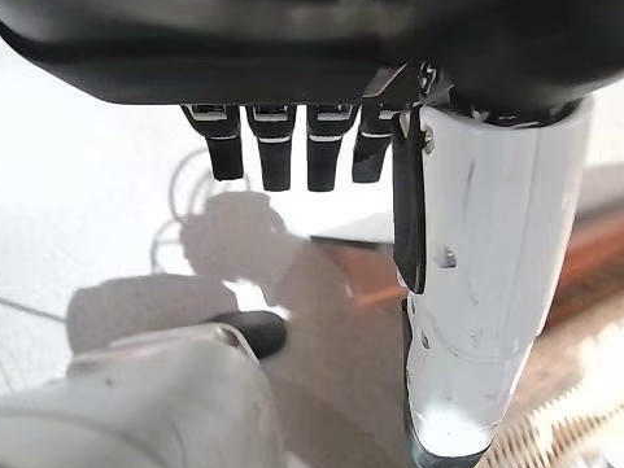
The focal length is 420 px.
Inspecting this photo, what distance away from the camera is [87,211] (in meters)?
0.51

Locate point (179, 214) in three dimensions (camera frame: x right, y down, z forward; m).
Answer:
(-0.166, -0.025, 0.524)

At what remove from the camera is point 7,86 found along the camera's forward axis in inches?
19.28

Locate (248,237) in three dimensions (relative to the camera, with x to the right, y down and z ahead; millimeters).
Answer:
(-81, 5, 538)

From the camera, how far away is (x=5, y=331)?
0.50m

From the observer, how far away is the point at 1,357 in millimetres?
500

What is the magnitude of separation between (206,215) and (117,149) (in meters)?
0.14

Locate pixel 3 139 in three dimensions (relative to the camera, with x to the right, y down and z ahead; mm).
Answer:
(-369, -113, 491)

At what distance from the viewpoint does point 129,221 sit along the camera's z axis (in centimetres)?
51.6

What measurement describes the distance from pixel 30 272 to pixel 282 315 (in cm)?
30.8

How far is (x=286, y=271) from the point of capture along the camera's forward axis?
1.789ft

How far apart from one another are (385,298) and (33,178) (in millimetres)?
464

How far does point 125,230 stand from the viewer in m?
0.52

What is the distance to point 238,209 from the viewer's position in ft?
1.75

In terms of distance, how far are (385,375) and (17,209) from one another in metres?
0.50

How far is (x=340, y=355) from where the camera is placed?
1.824ft

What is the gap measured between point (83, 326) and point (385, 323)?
379 millimetres

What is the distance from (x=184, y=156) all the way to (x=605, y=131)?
0.56 metres
